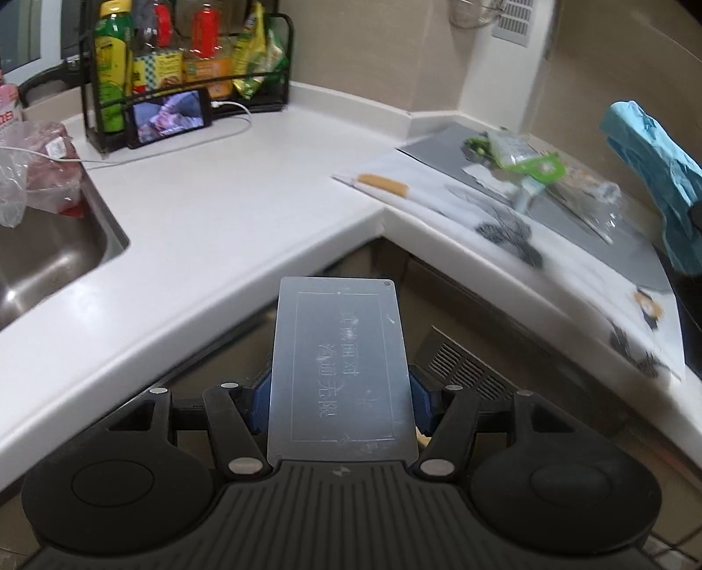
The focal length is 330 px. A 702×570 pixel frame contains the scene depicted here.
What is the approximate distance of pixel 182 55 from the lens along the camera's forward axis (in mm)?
416

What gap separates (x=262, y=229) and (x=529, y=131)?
0.755m

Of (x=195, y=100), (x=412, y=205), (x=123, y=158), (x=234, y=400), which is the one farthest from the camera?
(x=195, y=100)

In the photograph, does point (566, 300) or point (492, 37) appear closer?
point (566, 300)

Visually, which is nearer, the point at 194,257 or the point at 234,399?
the point at 234,399

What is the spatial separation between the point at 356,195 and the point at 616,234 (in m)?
0.501

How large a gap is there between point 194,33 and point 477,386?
2.469 feet

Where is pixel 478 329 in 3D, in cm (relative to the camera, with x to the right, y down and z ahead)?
(16.3, 4.5, 37.3)

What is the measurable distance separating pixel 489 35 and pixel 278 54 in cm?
45.7

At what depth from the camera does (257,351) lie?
32.7 centimetres

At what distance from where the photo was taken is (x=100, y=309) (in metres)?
0.202

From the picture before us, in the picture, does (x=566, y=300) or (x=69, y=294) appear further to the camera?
(x=566, y=300)

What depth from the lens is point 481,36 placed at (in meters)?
0.501

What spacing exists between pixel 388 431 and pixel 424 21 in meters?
0.583

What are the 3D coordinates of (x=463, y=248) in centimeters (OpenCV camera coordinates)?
(12.2, -4.5, 31.8)

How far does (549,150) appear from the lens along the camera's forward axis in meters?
0.652

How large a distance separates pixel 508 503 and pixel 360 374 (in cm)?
8.7

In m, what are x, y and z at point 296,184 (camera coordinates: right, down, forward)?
(-0.057, -0.129, 0.372)

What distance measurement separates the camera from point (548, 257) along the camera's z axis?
0.997 feet

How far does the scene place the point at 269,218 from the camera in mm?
313

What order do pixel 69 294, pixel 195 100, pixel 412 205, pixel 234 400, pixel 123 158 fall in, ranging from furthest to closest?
pixel 195 100
pixel 123 158
pixel 412 205
pixel 69 294
pixel 234 400

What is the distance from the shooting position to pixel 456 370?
430 millimetres

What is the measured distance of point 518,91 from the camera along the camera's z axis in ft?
1.735
